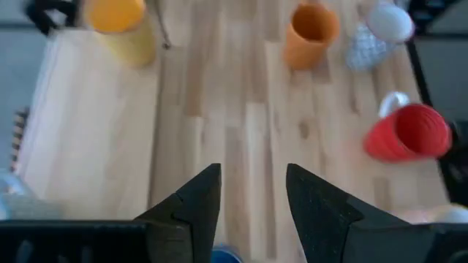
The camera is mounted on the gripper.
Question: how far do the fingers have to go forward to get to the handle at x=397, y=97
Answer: 30.3 cm in the pointing direction.

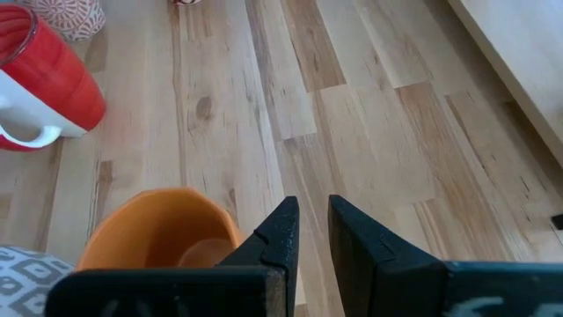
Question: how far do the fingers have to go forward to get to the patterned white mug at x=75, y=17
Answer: 28.3 cm in the pointing direction.

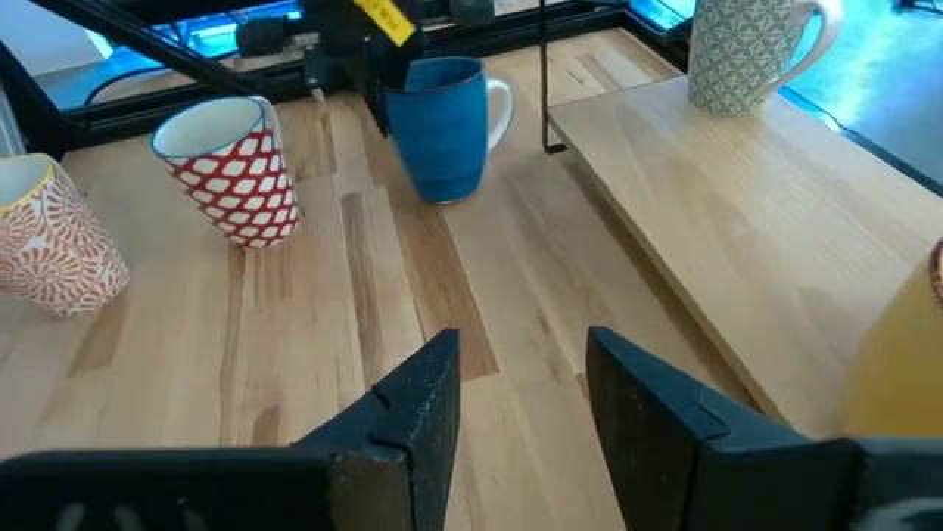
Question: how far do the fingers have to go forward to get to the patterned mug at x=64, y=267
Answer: 23.3 cm in the pointing direction.

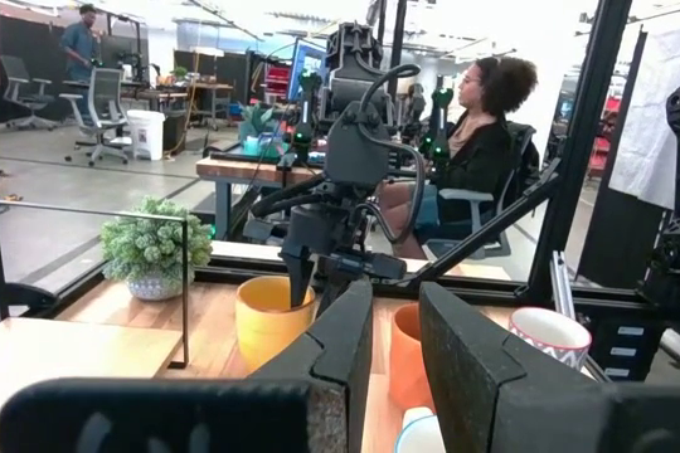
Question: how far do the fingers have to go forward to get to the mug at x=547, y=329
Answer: 29.3 cm in the pointing direction.

